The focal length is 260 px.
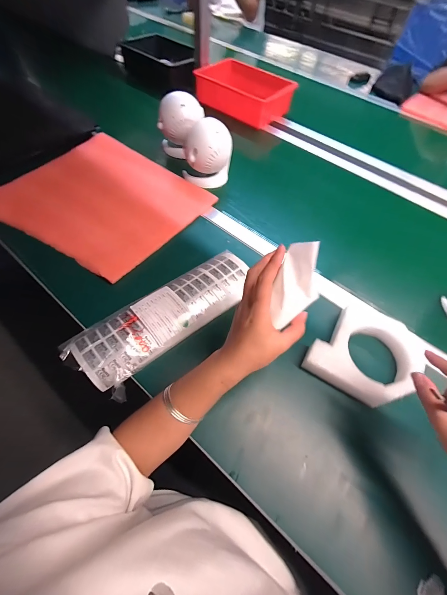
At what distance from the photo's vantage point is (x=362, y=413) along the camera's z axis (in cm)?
41.0

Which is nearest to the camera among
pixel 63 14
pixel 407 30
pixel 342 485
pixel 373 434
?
pixel 342 485

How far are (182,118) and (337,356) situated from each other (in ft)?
2.19

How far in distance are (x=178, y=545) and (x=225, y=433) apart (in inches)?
5.76

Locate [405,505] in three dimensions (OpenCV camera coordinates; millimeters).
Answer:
(245, 281, 347)

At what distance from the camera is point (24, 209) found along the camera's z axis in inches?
21.20

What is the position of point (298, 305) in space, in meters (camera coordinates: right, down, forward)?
(0.091, 0.009, 0.313)

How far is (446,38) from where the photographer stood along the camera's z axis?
1.58 meters

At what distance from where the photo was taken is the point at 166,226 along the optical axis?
1.854ft

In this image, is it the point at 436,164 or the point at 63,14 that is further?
the point at 436,164

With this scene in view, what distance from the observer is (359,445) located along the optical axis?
0.39 metres

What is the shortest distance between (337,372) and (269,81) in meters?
1.04

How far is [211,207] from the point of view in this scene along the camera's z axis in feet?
2.03

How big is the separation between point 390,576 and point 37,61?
1.71 m

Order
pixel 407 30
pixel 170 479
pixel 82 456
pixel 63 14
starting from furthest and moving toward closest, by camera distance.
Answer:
pixel 407 30 > pixel 63 14 > pixel 170 479 > pixel 82 456

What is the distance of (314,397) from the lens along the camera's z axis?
0.41 metres

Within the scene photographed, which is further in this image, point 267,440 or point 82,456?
point 267,440

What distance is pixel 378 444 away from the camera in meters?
0.39

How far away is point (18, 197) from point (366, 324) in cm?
74.0

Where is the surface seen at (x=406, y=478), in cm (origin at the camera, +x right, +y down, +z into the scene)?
(28.3, 27.9, 39.7)

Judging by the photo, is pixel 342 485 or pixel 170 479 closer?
pixel 342 485

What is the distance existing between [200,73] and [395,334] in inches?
39.18

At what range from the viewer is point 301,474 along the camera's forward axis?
0.35m
